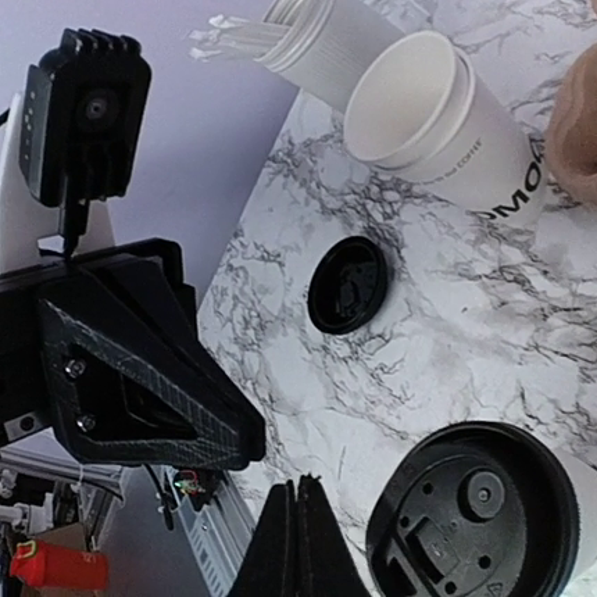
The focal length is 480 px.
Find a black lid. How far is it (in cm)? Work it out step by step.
Position in the image: (350, 281)
Edge pixels: (326, 332), (371, 242)
Span in the image = √((371 - 326)² + (332 - 242)²) = 101 px
True span ≈ 8.6 cm
Depth = focal length · true span / span in the image = 480 · 8.6 / 101 = 40.9 cm
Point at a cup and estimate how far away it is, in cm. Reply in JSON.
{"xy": [424, 124], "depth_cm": 23.0}
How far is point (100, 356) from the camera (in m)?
0.13
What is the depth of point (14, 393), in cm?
14.3
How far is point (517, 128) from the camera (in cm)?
26.6
